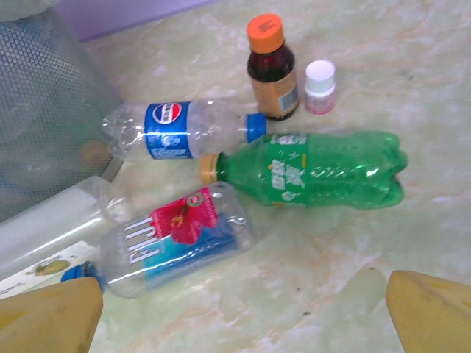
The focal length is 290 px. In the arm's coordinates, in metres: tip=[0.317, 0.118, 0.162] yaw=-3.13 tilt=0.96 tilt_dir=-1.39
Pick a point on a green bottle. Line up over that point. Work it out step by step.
Green bottle: at (316, 169)
Going straight down, the gripper lands at: (290, 315)
Offset right in the image ~ 0.034 m
Offset up in the image ~ 0.092 m
Image right, in the arm's axes = (cos(yaw), sin(yaw)) = (cos(-3.13), sin(-3.13)) = (-1.000, -0.012)
Image up, in the arm's axes = (-sin(yaw), cos(yaw)) = (0.012, -1.000)
Move = offset right * image right + offset up * image up = 0.034 * (-1.000, -0.012) + 0.092 * (0.012, -1.000) = (-0.033, -0.092) m
New position = tip + move = (0.317, 0.118) + (-0.033, -0.092) = (0.284, 0.026) m
Distance to move = sqrt((-0.033)**2 + (-0.092)**2) = 0.098 m
Already lined up (within 0.02 m)? 0.098 >= 0.02, so no
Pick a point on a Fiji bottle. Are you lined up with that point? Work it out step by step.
Fiji bottle: at (176, 239)
Going straight down, the gripper lands at: (290, 315)
Offset right in the image ~ -0.073 m
Offset up in the image ~ 0.052 m
Image right, in the arm's axes = (cos(yaw), sin(yaw)) = (cos(-3.13), sin(-3.13)) = (-1.000, -0.012)
Image up, in the arm's axes = (-sin(yaw), cos(yaw)) = (0.012, -1.000)
Move = offset right * image right + offset up * image up = -0.073 * (-1.000, -0.012) + 0.052 * (0.012, -1.000) = (0.074, -0.051) m
New position = tip + move = (0.317, 0.118) + (0.074, -0.051) = (0.391, 0.067) m
Distance to move = sqrt(0.074**2 + (-0.051)**2) = 0.090 m
Lined up (within 0.02 m)? 0.090 >= 0.02, so no
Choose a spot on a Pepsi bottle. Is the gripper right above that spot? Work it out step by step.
Pepsi bottle: at (176, 131)
Going straight down, the gripper lands at: (290, 315)
Offset right in the image ~ -0.081 m
Offset up in the image ~ 0.151 m
Image right, in the arm's axes = (cos(yaw), sin(yaw)) = (cos(-3.13), sin(-3.13)) = (-1.000, -0.012)
Image up, in the arm's axes = (-sin(yaw), cos(yaw)) = (0.012, -1.000)
Move = offset right * image right + offset up * image up = -0.081 * (-1.000, -0.012) + 0.151 * (0.012, -1.000) = (0.083, -0.150) m
New position = tip + move = (0.317, 0.118) + (0.083, -0.150) = (0.400, -0.032) m
Distance to move = sqrt(0.083**2 + (-0.150)**2) = 0.171 m
Lined up (within 0.02 m)? 0.171 >= 0.02, so no
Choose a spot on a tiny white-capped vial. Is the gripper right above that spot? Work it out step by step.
Tiny white-capped vial: at (320, 87)
Going straight down, the gripper lands at: (290, 315)
Offset right in the image ~ 0.051 m
Offset up in the image ~ 0.184 m
Image right, in the arm's axes = (cos(yaw), sin(yaw)) = (cos(-3.13), sin(-3.13)) = (-1.000, -0.012)
Image up, in the arm's axes = (-sin(yaw), cos(yaw)) = (0.012, -1.000)
Move = offset right * image right + offset up * image up = 0.051 * (-1.000, -0.012) + 0.184 * (0.012, -1.000) = (-0.049, -0.185) m
New position = tip + move = (0.317, 0.118) + (-0.049, -0.185) = (0.268, -0.067) m
Distance to move = sqrt((-0.049)**2 + (-0.185)**2) = 0.191 m
Lined up (within 0.02 m)? 0.191 >= 0.02, so no
